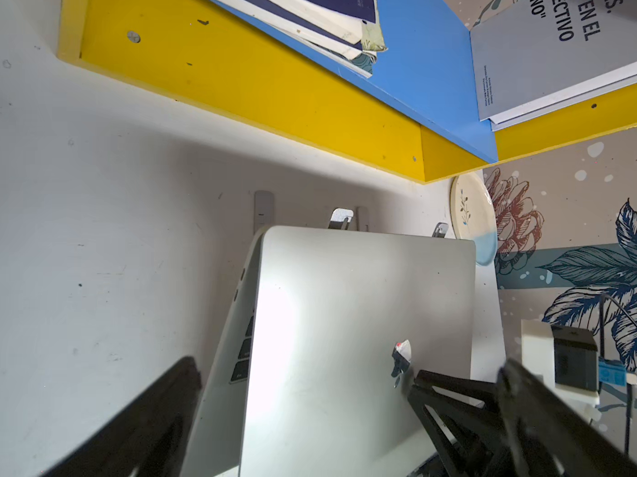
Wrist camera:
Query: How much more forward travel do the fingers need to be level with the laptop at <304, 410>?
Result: About 6.4 centimetres
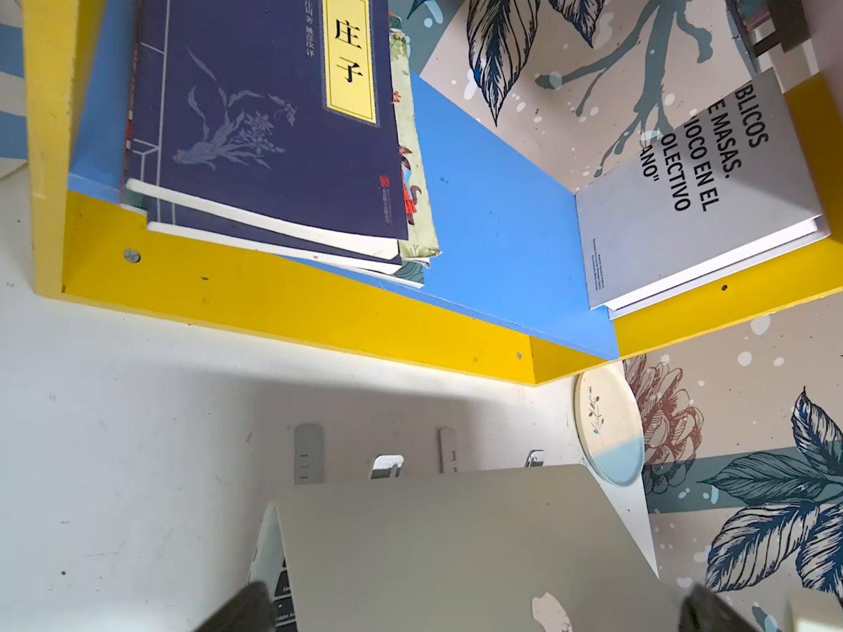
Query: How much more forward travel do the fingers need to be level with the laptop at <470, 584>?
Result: About 10.3 centimetres
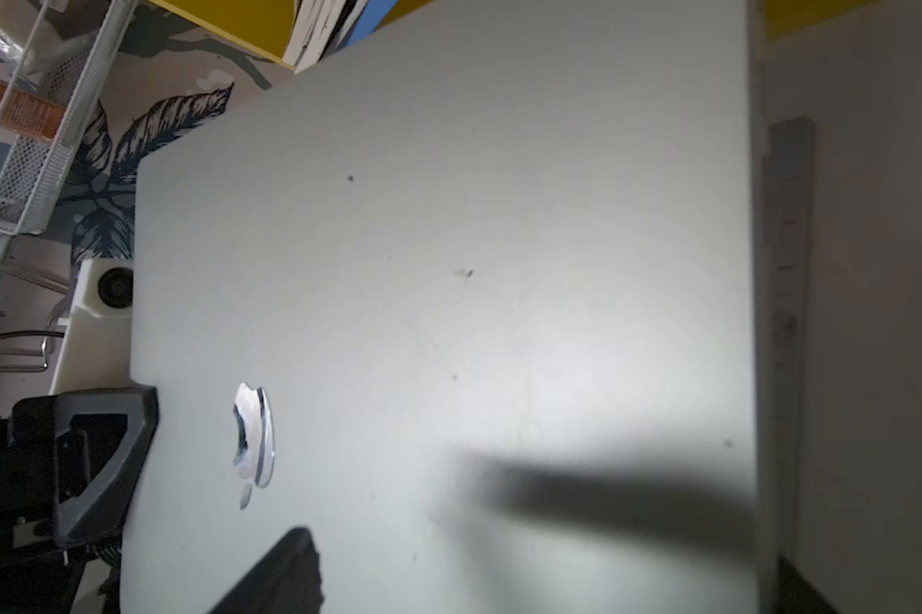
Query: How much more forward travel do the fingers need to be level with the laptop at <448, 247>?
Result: About 3.4 centimetres
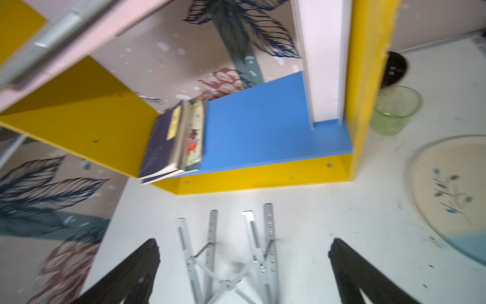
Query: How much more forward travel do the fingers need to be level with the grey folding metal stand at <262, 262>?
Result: About 12.9 centimetres
